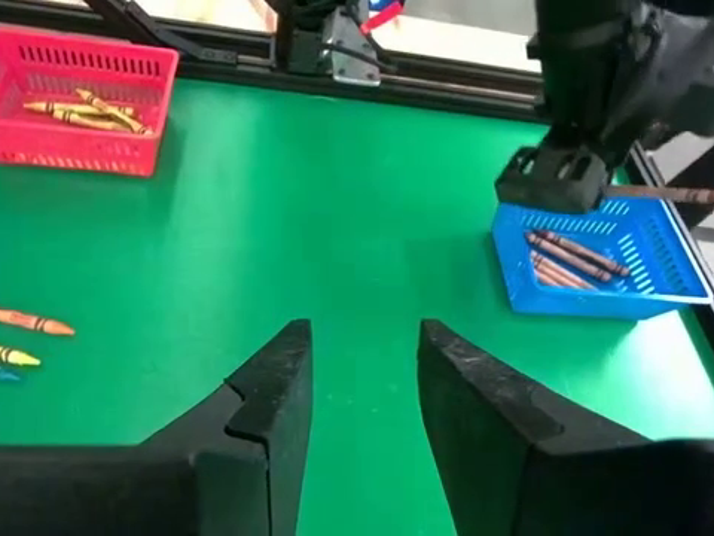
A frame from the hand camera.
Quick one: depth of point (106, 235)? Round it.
14in.
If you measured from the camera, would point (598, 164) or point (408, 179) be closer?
Point (598, 164).
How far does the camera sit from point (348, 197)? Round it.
17in.
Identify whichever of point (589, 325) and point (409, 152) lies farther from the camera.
Point (409, 152).
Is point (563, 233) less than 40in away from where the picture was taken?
Yep.
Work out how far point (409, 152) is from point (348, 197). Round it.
4in.
